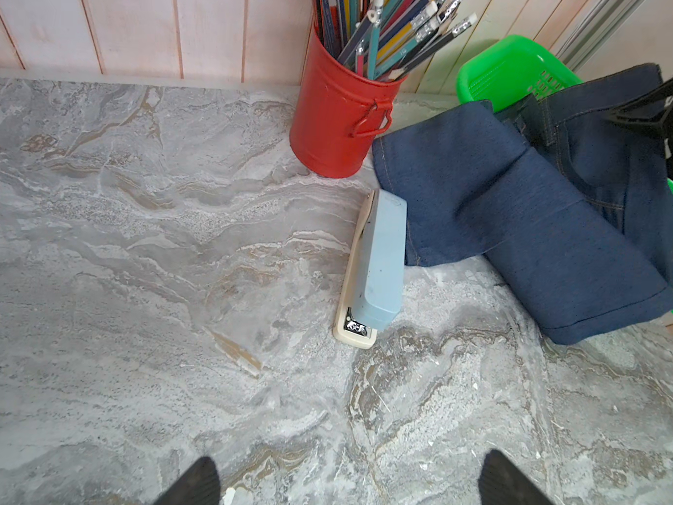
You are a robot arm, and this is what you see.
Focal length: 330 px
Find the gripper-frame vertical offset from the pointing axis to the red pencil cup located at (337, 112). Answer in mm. 80 millimeters up
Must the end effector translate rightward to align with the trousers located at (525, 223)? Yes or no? yes
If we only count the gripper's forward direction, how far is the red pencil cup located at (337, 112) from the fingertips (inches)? 10.3 inches
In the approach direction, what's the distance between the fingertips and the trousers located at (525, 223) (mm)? 249 millimeters
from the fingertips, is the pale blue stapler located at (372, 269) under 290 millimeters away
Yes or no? yes
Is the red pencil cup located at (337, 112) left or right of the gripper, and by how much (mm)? 11 millimeters to the left
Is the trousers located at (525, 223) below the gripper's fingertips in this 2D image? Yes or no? no
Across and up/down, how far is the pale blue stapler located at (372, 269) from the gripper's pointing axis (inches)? 0.7 inches to the right, 1.0 inches down
